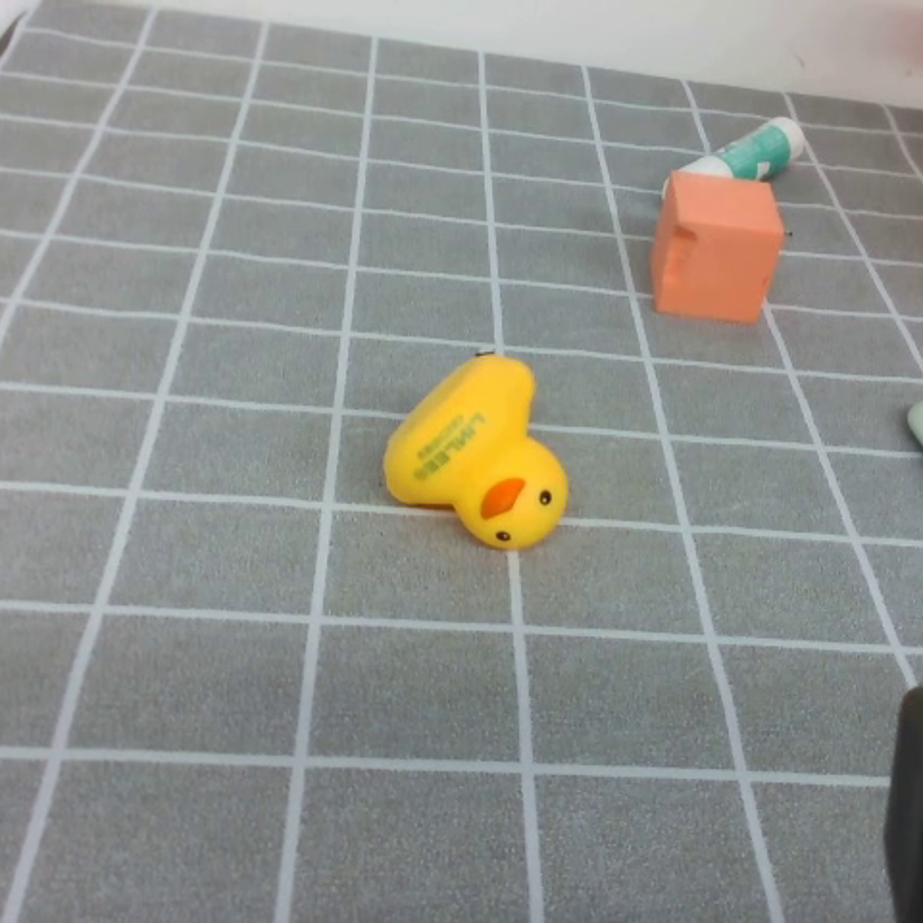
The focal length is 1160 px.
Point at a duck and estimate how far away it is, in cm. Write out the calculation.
Location: (460, 452)
Edges: (414, 409), (566, 483)
Size in the image = √((566 - 414)² + (483 - 409)²) = 169 px
Actual size ≈ 4.4 cm
Distance from the camera = focal length × actual size / size in the image = 1160 × 4.4 / 169 = 30.2 cm
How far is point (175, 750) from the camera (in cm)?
24.7
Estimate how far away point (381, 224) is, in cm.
42.8
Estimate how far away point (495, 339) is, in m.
0.383
